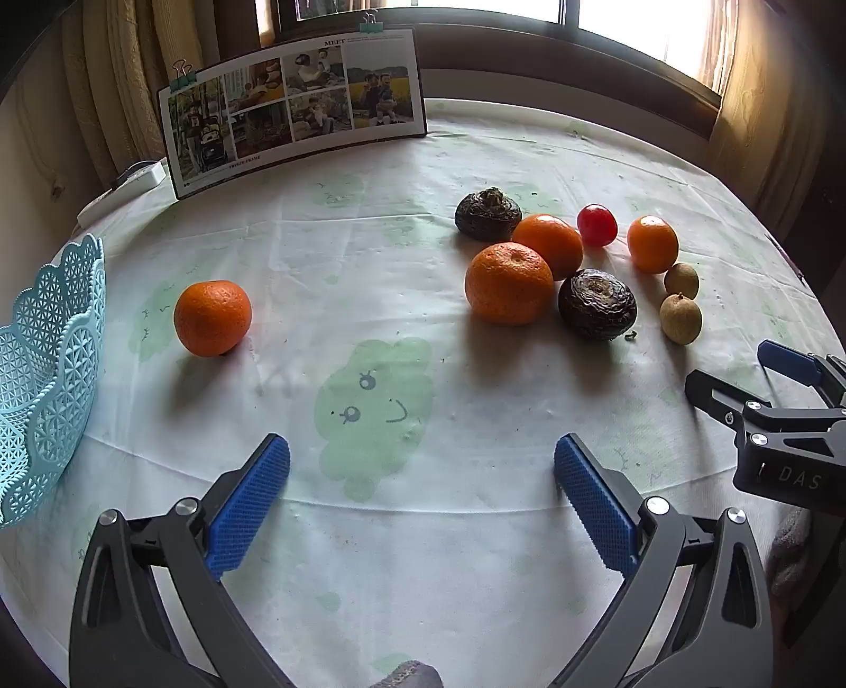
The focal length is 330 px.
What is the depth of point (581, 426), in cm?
11.8
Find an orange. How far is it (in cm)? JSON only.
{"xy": [509, 285], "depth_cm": 12.7}
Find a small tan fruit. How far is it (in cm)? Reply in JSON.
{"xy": [680, 316], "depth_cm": 13.0}
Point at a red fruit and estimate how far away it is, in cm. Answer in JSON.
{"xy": [597, 225], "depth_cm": 17.7}
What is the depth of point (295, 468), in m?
0.108
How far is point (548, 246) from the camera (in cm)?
14.4
